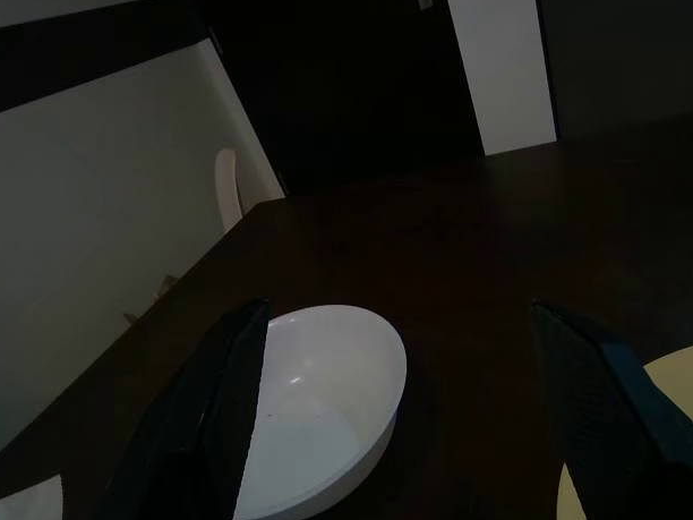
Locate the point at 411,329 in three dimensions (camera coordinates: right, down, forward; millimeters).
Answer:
(52, 55, 368)

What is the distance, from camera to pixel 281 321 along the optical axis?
354 millimetres

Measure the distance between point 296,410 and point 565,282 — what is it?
0.22 m

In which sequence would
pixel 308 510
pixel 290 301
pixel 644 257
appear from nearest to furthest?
pixel 308 510 < pixel 644 257 < pixel 290 301

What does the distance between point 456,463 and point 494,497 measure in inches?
1.07

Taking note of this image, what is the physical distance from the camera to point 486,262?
1.362 feet

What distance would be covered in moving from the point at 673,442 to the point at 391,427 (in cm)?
19.6

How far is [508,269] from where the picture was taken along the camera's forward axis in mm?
392

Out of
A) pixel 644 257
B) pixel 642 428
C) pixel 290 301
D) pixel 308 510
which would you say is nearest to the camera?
pixel 642 428

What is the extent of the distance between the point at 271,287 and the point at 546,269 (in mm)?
305

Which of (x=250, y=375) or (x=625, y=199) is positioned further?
(x=625, y=199)

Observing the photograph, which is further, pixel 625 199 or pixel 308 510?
pixel 625 199

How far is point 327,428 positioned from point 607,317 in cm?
19.7

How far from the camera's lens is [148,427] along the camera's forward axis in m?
0.07

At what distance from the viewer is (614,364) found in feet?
0.24

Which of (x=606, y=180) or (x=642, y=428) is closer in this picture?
(x=642, y=428)

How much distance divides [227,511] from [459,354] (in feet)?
0.89

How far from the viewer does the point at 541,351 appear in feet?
0.33

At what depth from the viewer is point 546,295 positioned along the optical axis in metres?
0.34

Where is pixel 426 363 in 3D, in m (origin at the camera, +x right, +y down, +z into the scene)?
(0.057, 0.073, 0.327)

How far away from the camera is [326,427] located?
0.30 metres

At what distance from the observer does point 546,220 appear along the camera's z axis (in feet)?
1.45

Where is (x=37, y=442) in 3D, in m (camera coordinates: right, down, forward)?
(-0.293, 0.173, 0.439)
